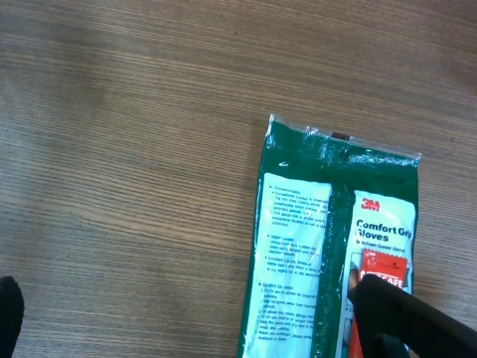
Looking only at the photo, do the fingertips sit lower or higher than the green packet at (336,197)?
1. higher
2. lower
2. lower

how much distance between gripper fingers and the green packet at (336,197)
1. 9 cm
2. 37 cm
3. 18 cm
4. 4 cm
3. 18 cm

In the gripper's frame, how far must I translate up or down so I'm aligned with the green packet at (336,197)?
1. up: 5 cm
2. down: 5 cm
2. down: 5 cm

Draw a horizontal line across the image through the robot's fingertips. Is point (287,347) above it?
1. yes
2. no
2. no

